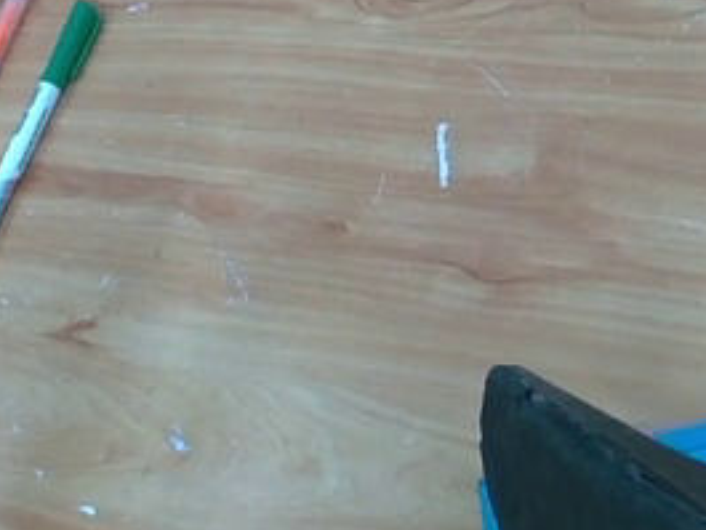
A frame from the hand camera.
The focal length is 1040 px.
Input: Guess how far pixel x=422, y=86 is from the lens.
Output: 0.407 m
Input: Distance of pixel x=408, y=352 from the lens?
Output: 0.374 m
Input: Give the depth of pixel x=297, y=528 relative to the camera.
Output: 0.361 m
